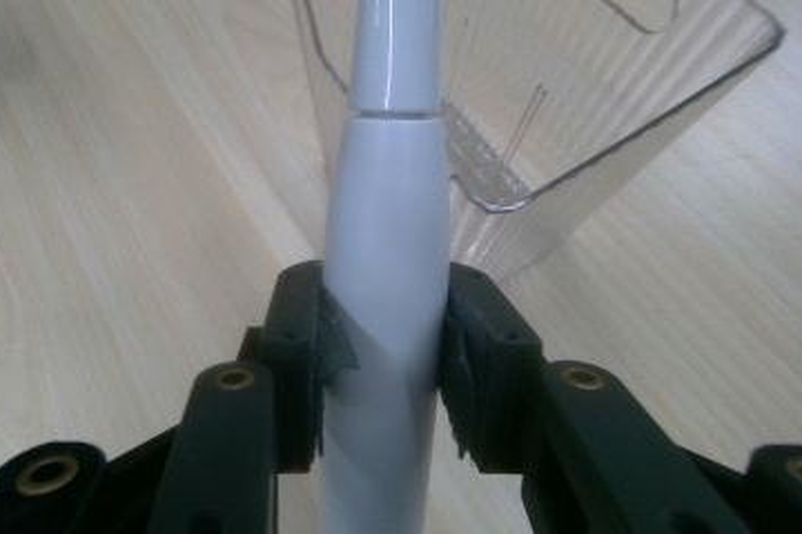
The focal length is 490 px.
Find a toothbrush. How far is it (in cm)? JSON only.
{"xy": [384, 272], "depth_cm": 8.4}
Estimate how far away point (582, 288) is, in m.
0.217
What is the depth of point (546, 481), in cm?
6.8
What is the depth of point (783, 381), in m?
0.200
